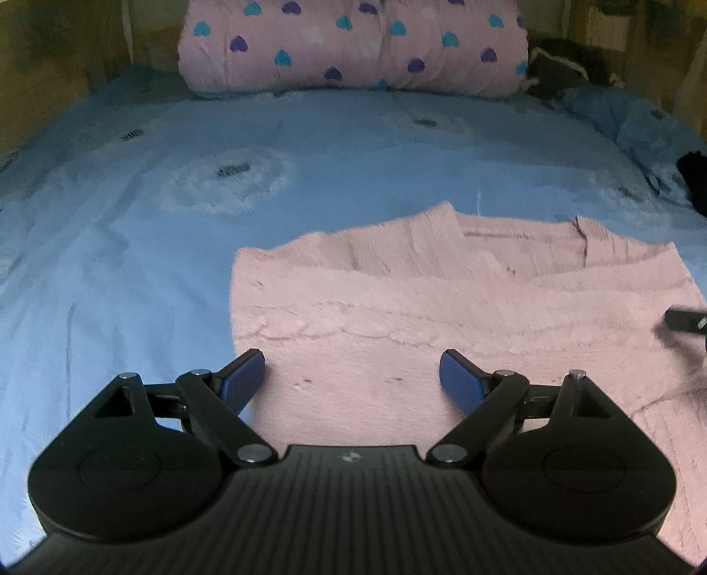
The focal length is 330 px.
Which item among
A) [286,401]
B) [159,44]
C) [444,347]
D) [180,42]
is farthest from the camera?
[159,44]

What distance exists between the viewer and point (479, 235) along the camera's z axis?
27.6 centimetres

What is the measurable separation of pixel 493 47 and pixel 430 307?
2.413 ft

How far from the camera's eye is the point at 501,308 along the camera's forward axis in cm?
19.3

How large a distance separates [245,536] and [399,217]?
0.939 ft

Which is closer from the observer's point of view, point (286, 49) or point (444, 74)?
point (286, 49)

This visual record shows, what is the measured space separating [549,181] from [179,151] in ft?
1.78

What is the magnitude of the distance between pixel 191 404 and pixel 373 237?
20.5 centimetres

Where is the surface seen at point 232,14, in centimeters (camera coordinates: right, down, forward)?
(-26.7, -58.1, 51.7)

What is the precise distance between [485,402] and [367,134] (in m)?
0.46

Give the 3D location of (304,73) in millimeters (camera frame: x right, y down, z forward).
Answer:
(-111, -461, 635)

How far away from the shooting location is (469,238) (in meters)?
0.27

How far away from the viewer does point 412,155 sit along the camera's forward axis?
1.352ft

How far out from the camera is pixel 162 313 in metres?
0.21

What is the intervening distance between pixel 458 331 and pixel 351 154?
0.30 metres

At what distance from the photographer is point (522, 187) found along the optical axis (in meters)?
0.36

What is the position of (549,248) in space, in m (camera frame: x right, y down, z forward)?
(0.181, -0.028, 0.267)

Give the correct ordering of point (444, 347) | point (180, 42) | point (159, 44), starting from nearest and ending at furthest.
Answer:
point (444, 347) → point (180, 42) → point (159, 44)

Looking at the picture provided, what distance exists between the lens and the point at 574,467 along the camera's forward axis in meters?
0.05

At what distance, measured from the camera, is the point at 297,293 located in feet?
0.64

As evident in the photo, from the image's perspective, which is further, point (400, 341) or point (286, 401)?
point (400, 341)

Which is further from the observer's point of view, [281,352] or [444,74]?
[444,74]

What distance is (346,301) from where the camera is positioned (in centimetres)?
18.7
